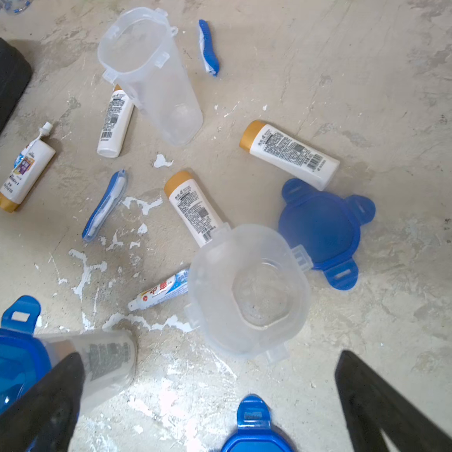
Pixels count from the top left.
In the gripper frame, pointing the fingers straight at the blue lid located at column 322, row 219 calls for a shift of 129 millimetres to the right and 48 millimetres down.
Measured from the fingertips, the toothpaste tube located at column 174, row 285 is 226 millimetres away.
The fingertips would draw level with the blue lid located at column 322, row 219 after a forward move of 205 millimetres.
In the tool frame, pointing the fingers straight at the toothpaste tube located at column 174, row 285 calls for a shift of 42 millimetres to the left and 121 millimetres down.
